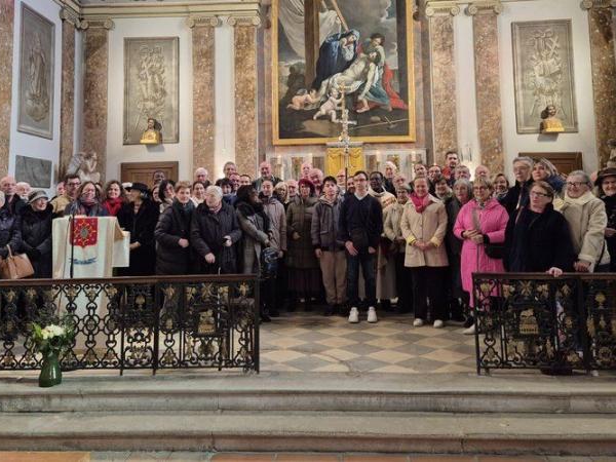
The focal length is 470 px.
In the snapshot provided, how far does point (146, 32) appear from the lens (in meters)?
11.8

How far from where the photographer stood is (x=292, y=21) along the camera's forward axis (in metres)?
12.1

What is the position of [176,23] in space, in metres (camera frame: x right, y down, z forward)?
(-3.35, -5.27, 11.88)

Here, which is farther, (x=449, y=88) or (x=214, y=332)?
(x=449, y=88)

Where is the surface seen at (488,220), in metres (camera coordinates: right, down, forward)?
(1.74, -0.10, 4.55)

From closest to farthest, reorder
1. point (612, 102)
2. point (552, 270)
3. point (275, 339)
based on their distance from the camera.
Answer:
point (552, 270), point (275, 339), point (612, 102)

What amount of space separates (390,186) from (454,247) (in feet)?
7.39

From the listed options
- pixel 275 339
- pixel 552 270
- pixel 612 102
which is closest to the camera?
pixel 552 270

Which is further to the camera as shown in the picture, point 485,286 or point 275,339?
point 275,339

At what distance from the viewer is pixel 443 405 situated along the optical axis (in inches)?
130

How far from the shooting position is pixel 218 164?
1161cm

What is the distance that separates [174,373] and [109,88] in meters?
9.98

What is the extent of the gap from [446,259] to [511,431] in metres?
2.37

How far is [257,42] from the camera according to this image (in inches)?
469

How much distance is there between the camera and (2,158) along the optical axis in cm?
898

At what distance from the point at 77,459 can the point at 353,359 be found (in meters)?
2.63

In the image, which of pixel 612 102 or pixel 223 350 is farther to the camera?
pixel 612 102

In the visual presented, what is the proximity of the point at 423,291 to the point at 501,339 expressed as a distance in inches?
69.0

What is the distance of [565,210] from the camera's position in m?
3.87

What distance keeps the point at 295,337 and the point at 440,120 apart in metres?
8.32

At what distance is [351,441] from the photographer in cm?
298

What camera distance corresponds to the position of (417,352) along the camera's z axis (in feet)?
14.0

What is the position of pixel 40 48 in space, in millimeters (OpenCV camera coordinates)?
(-5893, -4015, 10283)
